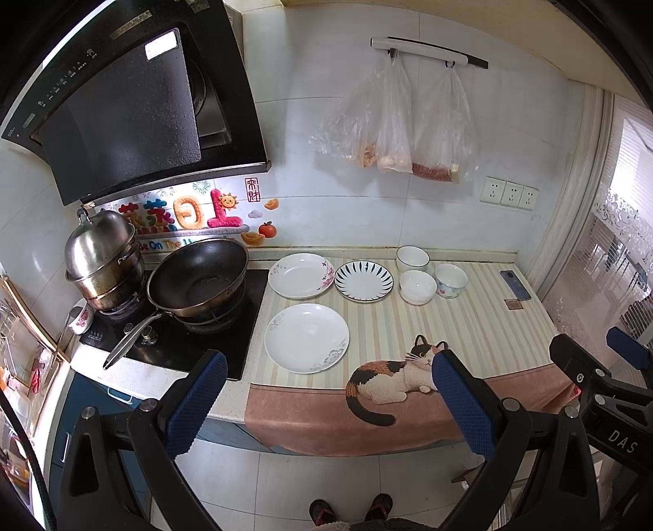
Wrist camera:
Where along the depth axis is the spot at pixel (331, 283), counting from the camera? -> 715 millimeters
Distance of the spot at pixel (349, 415) from the lens? -> 433 millimeters
How far away does the spot at pixel (255, 332) sit from the point where this was shot? -> 590 millimeters
Given the spot at pixel (365, 330) and the spot at pixel (379, 481), return the one farther from the camera. -> the spot at pixel (379, 481)
Distance of the spot at pixel (331, 283) relative to the spot at pixel (459, 296)? -> 384 millimeters
Is it the spot at pixel (181, 226) or the spot at pixel (459, 296) that's farther from the camera? -> the spot at pixel (181, 226)
how far is the spot at pixel (349, 415) from the spot at pixel (379, 481) in real life -> 734 millimeters
